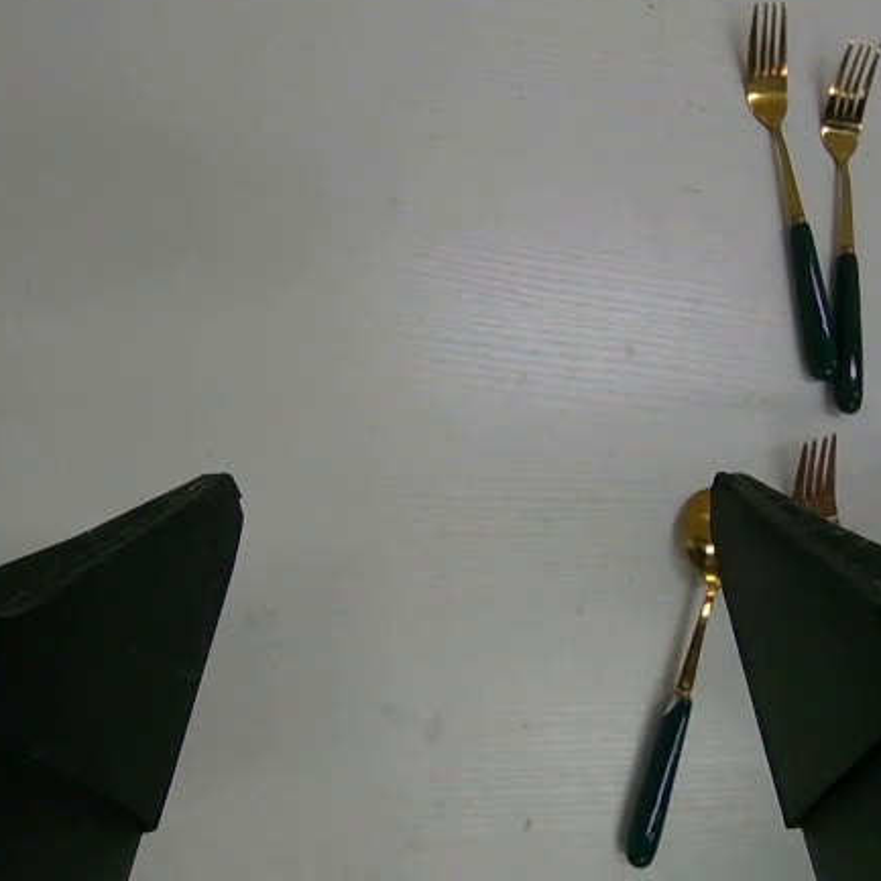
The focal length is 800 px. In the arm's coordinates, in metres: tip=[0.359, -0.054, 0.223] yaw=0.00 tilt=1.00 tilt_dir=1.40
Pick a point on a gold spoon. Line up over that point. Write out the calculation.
Gold spoon: at (688, 670)
Where the gripper would land: (364, 480)
Gap right in the image ≈ 0.155 m
Gap up in the image ≈ -0.091 m
Image right, in the arm's axes = (cos(yaw), sin(yaw)) = (cos(0.00), sin(0.00)) = (1.000, 0.000)
Image up, in the arm's axes = (-sin(yaw), cos(yaw)) = (0.000, 1.000)
Move = gap right × image right + gap up × image up = 0.155 × (1.000, 0.000) + (-0.091) × (0.000, 1.000) = (0.155, -0.091) m
Target = tip + move = (0.359, -0.054) + (0.155, -0.091) = (0.514, -0.145) m
Length of the move = √(0.155² + (-0.091)²) = 0.180 m
Lined up before moving (within 0.02 m)? 0.180 ≥ 0.02, so no
